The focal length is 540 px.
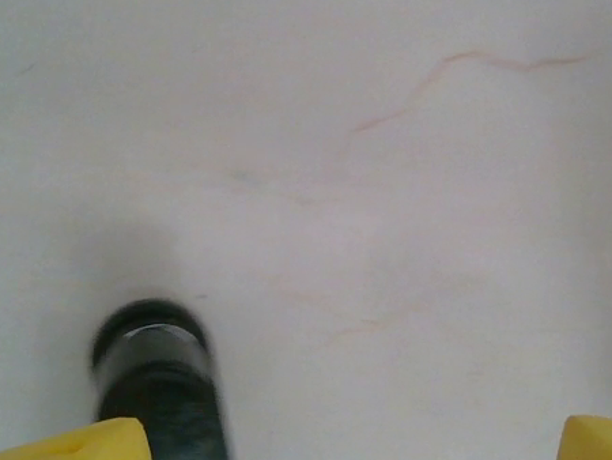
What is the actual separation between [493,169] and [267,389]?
127mm

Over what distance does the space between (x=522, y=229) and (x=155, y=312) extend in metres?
0.152

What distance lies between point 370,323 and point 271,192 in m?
0.061

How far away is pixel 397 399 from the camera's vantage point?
203 millimetres

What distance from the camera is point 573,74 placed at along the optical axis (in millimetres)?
236

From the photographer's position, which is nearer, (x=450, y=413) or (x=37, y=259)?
(x=37, y=259)

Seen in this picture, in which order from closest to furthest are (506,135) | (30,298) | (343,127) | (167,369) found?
(167,369)
(30,298)
(343,127)
(506,135)

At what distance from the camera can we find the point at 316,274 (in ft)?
0.640

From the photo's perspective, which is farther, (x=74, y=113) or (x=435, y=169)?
(x=435, y=169)

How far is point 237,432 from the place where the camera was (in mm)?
184

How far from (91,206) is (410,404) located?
0.444ft

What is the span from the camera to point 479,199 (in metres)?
0.218

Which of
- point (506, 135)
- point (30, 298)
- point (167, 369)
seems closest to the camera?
point (167, 369)

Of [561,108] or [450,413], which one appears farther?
[561,108]

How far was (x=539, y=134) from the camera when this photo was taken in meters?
0.229

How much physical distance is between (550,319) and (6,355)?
0.677ft

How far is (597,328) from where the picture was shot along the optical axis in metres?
0.234

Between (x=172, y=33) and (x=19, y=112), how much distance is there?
0.054m

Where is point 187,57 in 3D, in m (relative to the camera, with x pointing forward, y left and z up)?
(0.185, 0.040, 0.058)

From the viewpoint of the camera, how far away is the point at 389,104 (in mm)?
207

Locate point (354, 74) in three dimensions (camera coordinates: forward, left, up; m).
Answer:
(0.203, -0.019, 0.059)

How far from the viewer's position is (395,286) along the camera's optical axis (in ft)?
0.670

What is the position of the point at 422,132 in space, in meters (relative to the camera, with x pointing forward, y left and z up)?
(0.211, -0.046, 0.039)
